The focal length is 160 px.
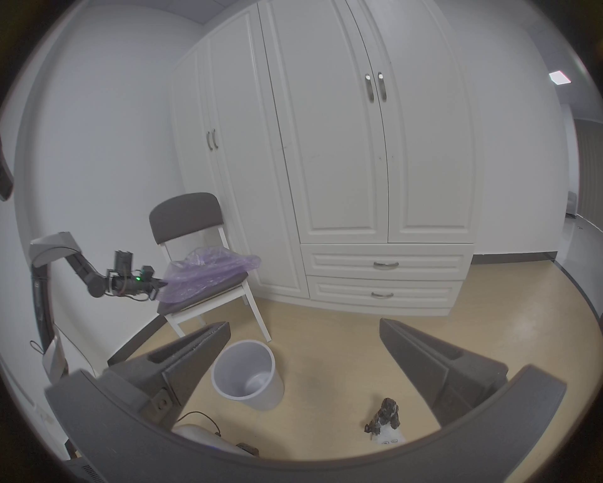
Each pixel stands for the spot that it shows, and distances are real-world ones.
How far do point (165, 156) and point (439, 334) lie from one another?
1951mm

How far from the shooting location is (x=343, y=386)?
1.669ft

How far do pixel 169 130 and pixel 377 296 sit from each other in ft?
5.532

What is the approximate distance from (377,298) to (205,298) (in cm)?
78.3

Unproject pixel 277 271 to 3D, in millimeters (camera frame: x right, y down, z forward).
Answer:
(-136, 169, 932)

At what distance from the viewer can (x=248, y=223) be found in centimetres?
85.8

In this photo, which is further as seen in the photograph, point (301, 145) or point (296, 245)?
point (296, 245)

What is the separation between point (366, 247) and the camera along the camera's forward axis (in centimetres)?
67.3

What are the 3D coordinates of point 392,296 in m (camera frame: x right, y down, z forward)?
(0.455, 0.269, 0.727)

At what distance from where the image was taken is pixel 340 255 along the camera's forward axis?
736mm

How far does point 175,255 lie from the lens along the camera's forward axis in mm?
1087

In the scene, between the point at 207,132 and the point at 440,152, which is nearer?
the point at 440,152

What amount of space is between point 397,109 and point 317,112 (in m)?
0.292

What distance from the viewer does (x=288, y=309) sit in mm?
989

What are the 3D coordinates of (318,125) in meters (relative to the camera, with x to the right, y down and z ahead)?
(0.067, -0.441, 0.538)

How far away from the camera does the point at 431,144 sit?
42.3 centimetres

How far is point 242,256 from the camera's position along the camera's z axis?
2.213ft

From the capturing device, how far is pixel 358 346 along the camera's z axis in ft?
2.200

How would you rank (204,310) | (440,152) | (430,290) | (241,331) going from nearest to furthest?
(440,152)
(204,310)
(430,290)
(241,331)

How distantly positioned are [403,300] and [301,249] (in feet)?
1.904

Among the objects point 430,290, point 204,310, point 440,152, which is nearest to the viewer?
point 440,152

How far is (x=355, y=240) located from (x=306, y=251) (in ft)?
0.791
